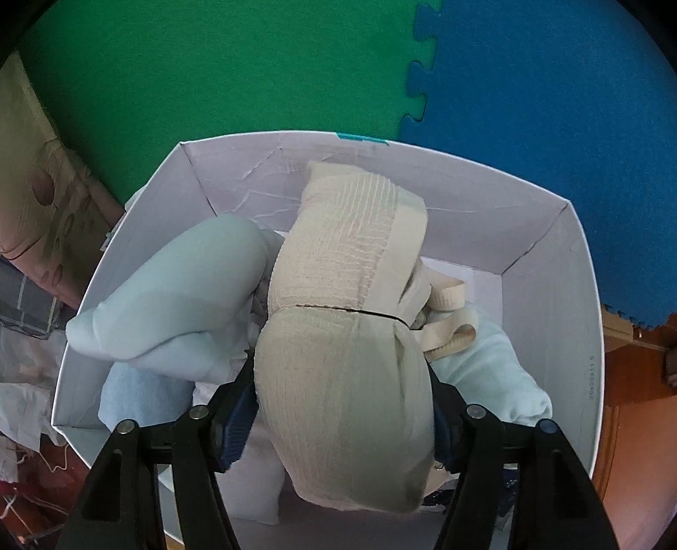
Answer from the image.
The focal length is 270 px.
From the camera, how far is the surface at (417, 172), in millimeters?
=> Looks like 156 millimeters.
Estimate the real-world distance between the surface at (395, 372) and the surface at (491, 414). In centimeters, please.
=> Somewhere around 3.6 centimeters.
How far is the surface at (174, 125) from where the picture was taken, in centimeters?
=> Roughly 32.5 centimeters.
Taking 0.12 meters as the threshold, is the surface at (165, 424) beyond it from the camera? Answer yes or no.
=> No.
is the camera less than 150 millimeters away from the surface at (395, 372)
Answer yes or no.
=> Yes.
